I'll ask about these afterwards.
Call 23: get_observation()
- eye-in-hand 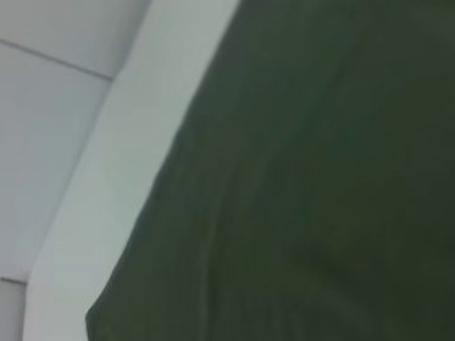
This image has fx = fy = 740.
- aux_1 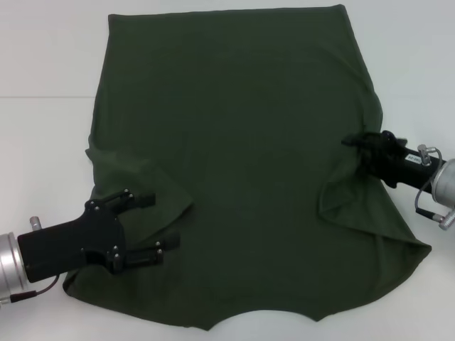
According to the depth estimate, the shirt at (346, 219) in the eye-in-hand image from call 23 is 37 centimetres from the camera.
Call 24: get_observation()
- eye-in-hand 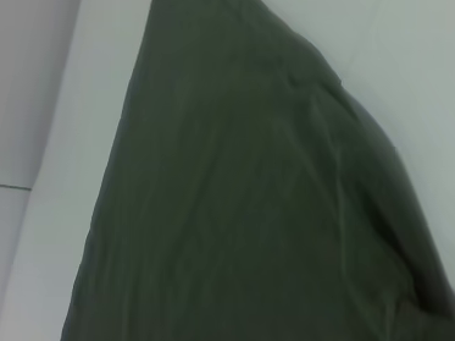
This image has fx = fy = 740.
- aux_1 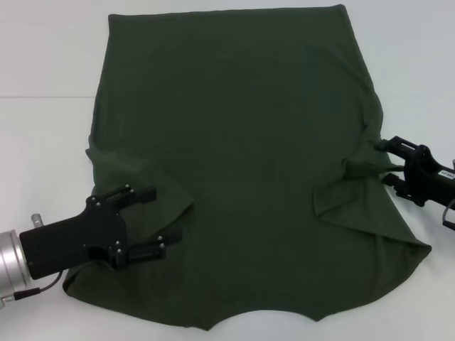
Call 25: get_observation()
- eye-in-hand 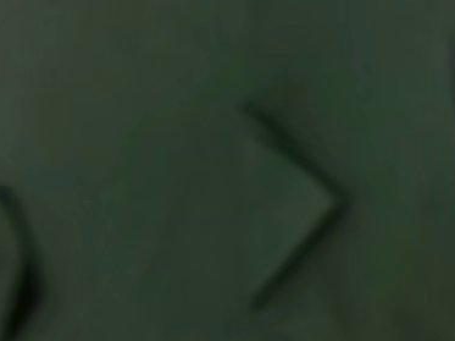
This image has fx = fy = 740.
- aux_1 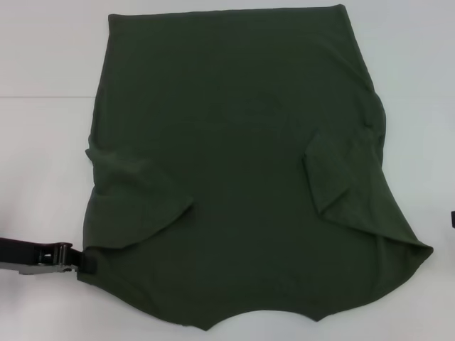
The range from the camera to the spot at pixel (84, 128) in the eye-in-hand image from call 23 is 103 centimetres.
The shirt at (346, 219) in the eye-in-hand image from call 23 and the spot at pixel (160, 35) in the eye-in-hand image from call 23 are 50 centimetres apart.
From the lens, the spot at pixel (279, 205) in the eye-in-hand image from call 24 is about 36 centimetres away.
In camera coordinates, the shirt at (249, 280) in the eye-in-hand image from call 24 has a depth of 38 centimetres.
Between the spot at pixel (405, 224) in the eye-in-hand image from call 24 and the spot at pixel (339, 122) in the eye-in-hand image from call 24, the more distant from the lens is the spot at pixel (339, 122) in the eye-in-hand image from call 24.
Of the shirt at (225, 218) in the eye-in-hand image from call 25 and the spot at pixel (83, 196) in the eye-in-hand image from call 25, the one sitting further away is the spot at pixel (83, 196) in the eye-in-hand image from call 25.
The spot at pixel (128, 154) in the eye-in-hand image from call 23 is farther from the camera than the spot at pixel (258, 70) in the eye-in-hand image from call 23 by 29 centimetres.
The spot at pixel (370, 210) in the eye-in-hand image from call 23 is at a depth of 36 centimetres.
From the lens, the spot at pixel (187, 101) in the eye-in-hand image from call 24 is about 51 centimetres away.
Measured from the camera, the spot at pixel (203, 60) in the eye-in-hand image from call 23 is 66 centimetres away.
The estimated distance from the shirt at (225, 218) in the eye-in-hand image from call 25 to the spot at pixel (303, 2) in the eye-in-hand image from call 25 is 13 centimetres.
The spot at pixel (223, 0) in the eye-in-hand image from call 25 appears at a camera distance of 47 centimetres.
